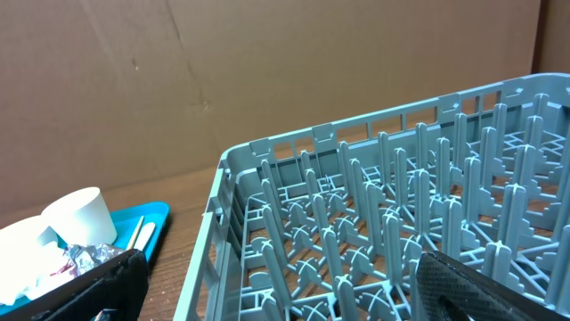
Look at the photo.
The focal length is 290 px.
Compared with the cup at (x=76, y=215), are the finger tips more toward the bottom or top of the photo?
The finger tips are closer to the bottom edge than the cup at (x=76, y=215).
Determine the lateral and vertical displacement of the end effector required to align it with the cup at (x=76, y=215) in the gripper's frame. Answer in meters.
It's 0.281 meters to the left and 0.159 meters down in the gripper's frame.
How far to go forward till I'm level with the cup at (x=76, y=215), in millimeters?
Still 248 millimeters.
